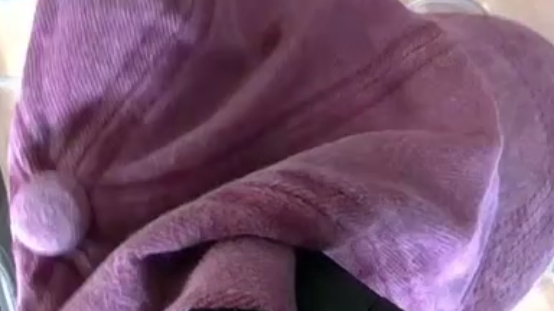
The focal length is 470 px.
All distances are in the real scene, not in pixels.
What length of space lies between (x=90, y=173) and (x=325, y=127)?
0.207ft

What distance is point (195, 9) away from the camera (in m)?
0.123

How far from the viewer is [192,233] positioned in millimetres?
91

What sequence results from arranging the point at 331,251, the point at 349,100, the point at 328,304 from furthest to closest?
the point at 349,100, the point at 331,251, the point at 328,304

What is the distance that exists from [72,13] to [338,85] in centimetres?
7.1

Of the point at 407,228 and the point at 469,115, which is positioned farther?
the point at 469,115

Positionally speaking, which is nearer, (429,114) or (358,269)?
(358,269)

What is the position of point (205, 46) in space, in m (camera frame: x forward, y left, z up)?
(0.124, 0.019, 0.029)

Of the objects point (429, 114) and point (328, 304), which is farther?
point (429, 114)

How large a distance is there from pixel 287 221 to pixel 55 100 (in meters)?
0.065

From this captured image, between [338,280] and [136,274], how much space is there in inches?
1.60

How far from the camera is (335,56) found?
0.133 m

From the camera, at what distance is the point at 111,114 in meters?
0.116

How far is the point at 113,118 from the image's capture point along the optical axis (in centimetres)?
11.6

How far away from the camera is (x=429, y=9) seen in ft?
0.789

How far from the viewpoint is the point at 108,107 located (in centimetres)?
11.6

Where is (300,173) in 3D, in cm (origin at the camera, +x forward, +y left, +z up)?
(10.4, -0.5, -0.4)

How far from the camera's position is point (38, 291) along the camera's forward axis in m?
0.110

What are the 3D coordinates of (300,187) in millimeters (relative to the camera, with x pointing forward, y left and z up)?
(101, -5, -7)

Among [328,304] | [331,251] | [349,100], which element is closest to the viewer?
[328,304]

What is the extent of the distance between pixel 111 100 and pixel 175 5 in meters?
0.029

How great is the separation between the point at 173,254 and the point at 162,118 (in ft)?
0.132

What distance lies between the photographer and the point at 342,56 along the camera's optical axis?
0.133 meters
